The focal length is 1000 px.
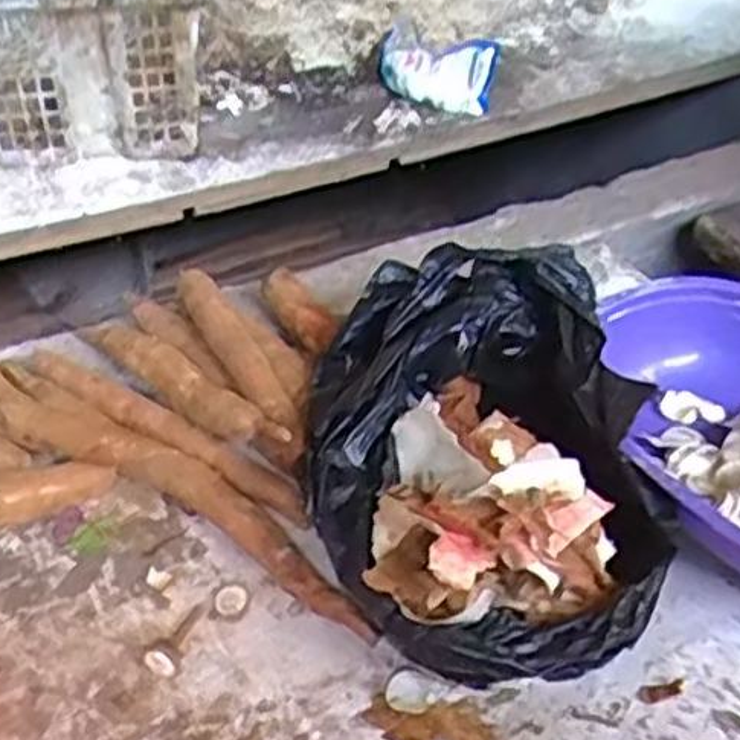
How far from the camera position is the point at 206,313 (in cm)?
73.3

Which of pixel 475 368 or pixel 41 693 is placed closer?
pixel 41 693

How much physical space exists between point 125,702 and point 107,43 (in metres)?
0.556

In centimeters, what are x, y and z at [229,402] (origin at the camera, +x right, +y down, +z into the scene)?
(-9.4, 2.2, 67.2)

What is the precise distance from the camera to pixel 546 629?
54.3cm

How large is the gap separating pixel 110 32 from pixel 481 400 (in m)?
0.442

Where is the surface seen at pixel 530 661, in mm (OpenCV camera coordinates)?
(85, 155, 529)

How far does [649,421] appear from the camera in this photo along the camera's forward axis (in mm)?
708

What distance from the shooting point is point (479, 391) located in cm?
71.8

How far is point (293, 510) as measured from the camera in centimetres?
65.6

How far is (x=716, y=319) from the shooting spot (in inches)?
29.08

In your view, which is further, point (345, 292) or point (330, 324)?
point (345, 292)

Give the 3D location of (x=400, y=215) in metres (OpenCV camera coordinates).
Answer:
(0.050, -0.256, 1.681)

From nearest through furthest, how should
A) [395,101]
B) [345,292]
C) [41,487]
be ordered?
[41,487]
[345,292]
[395,101]

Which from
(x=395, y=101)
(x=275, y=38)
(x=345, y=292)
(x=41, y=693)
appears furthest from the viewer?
(x=275, y=38)

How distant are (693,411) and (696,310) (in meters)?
0.074

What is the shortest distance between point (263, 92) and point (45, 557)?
0.588 meters

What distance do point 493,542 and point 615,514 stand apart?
3.66 inches

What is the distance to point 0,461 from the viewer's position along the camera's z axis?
26.20 inches

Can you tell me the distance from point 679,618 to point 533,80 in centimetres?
66.0

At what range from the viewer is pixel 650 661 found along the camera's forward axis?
576 millimetres

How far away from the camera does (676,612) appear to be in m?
0.604

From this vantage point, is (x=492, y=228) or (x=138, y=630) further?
(x=492, y=228)
